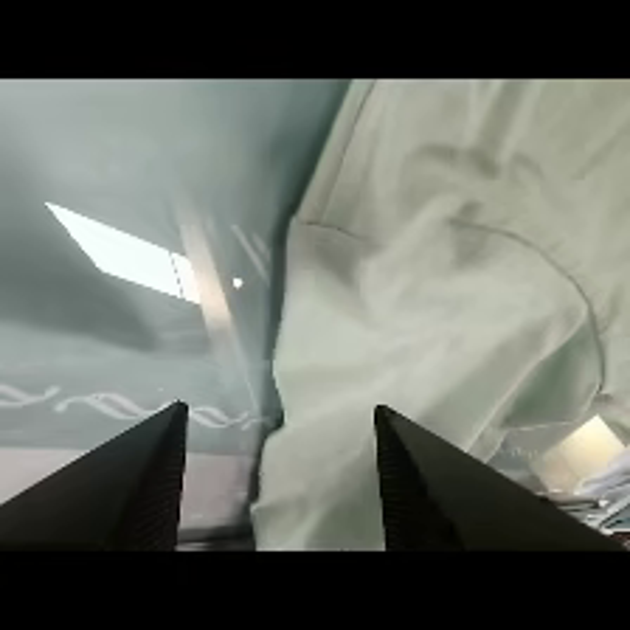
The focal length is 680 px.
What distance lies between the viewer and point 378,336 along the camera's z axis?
0.218m

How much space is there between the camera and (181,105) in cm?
12.4

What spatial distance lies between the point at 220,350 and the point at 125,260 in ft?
0.163

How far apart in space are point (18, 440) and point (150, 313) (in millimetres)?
51

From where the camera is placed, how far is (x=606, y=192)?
0.222m

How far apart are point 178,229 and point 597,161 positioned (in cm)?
13.4

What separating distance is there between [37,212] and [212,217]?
3.7 centimetres

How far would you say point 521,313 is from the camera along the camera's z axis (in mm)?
256

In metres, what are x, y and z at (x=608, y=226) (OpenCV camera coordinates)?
(0.112, -0.035, 0.239)

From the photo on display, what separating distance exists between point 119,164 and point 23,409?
0.240 feet

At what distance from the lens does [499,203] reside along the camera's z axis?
0.644 ft

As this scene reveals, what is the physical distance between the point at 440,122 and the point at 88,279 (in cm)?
8.8

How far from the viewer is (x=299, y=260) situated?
171mm

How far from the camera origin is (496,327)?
25.7 cm

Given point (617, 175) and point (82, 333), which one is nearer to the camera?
point (82, 333)

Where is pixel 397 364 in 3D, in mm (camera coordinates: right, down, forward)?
(37, 14, 239)

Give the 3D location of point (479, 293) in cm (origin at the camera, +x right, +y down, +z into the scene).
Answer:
(6.3, -1.1, 22.9)

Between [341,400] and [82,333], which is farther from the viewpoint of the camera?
[341,400]

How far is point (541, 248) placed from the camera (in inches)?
8.99

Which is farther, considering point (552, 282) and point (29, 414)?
point (552, 282)

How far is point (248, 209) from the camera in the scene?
151 millimetres
